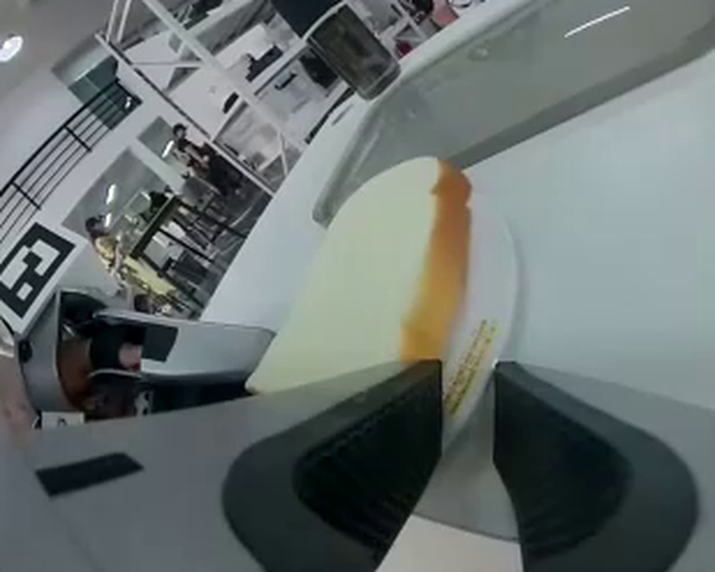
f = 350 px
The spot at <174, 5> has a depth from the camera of 192.0cm.
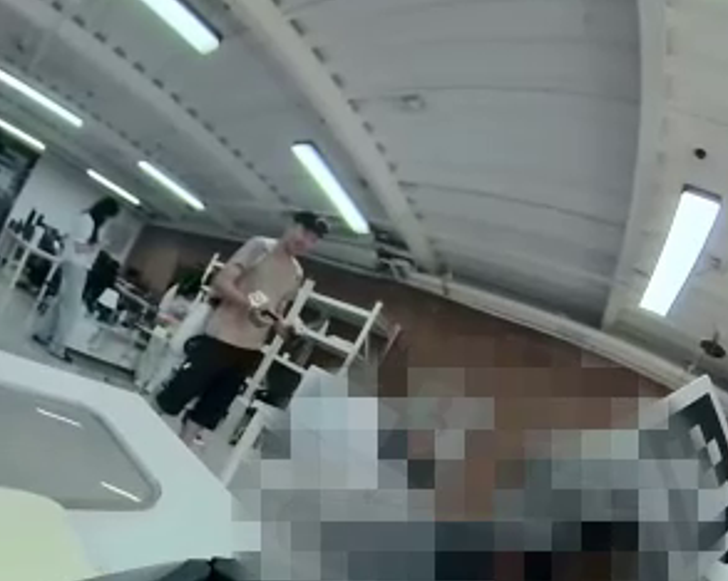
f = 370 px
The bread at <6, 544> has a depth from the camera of 12.7cm.
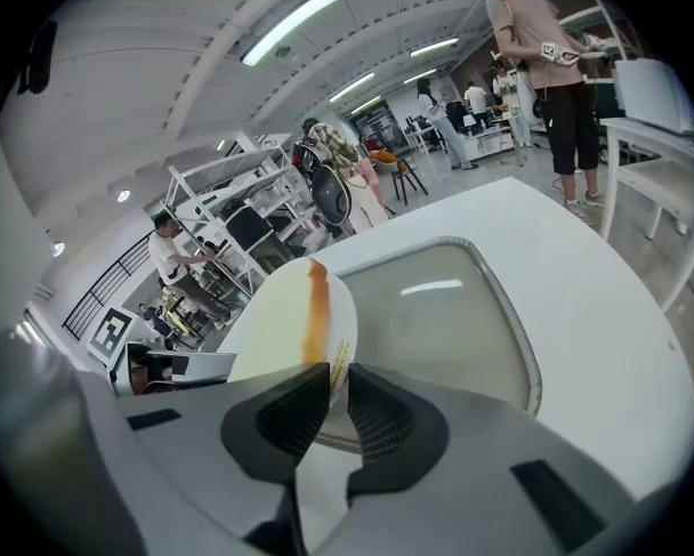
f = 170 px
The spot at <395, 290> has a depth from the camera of 23.3cm.
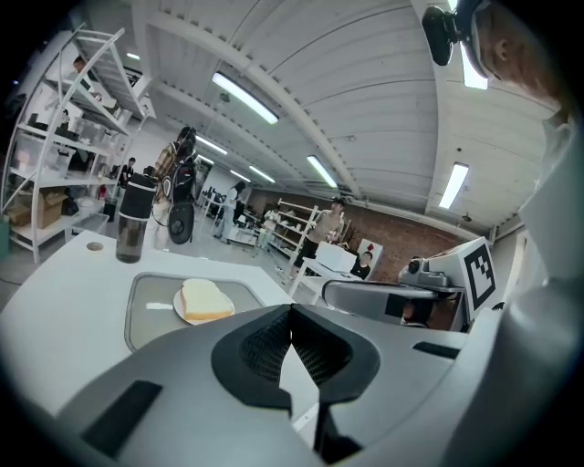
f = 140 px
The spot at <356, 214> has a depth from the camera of 401.9cm.
